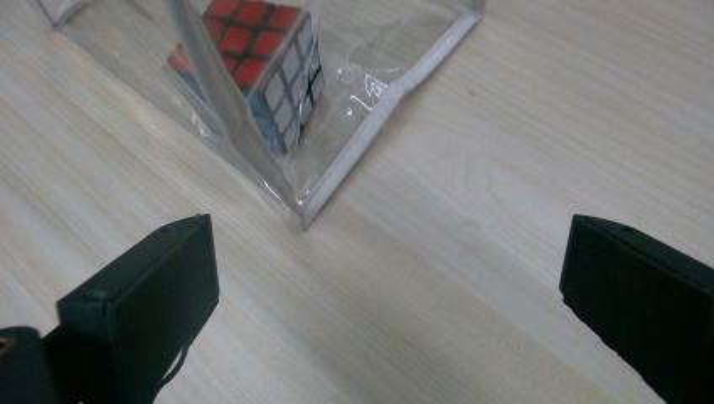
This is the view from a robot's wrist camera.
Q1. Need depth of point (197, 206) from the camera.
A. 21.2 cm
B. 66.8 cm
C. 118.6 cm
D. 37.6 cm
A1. A

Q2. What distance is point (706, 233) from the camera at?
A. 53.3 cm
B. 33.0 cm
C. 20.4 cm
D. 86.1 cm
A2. C

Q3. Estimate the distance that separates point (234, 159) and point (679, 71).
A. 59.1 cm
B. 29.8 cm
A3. B

